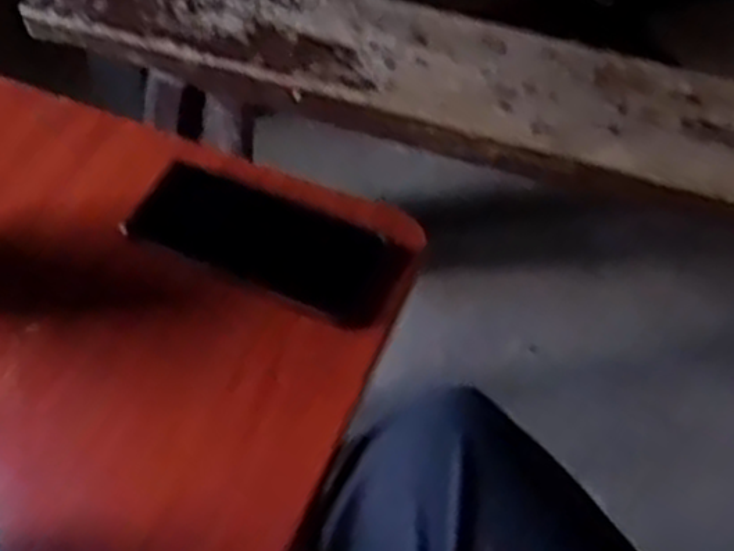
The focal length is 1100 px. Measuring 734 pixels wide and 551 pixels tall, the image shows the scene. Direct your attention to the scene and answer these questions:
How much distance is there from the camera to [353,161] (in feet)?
4.26

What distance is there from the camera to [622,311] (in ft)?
4.30

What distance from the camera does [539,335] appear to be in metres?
1.30

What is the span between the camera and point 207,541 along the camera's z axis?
56.5cm

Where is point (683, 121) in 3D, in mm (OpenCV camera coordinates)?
(232, -115, 836)

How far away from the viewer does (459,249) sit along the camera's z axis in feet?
4.34

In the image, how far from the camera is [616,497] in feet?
4.01

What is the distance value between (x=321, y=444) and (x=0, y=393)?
0.19 m

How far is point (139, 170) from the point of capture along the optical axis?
2.371 ft

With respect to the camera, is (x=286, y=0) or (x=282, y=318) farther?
(x=286, y=0)

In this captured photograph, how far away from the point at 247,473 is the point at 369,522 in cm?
7.0

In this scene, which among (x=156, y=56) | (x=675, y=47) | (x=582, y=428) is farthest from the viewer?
(x=675, y=47)

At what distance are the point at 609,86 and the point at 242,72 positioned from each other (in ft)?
0.92

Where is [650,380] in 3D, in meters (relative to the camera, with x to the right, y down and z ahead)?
(0.317, 0.118, 1.288)

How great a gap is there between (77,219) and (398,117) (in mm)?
269

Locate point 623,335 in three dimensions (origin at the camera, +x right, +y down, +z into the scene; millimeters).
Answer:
(293, 68, 1307)

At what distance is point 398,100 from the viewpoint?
33.05 inches

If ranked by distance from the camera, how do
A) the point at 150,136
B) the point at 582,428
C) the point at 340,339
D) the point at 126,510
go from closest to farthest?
the point at 126,510
the point at 340,339
the point at 150,136
the point at 582,428

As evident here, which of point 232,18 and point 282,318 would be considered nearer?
point 282,318

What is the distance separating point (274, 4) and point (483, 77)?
181 millimetres

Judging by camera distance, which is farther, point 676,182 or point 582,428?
point 582,428

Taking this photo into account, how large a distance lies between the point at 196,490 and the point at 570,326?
78.8 cm

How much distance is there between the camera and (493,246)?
132.8 cm
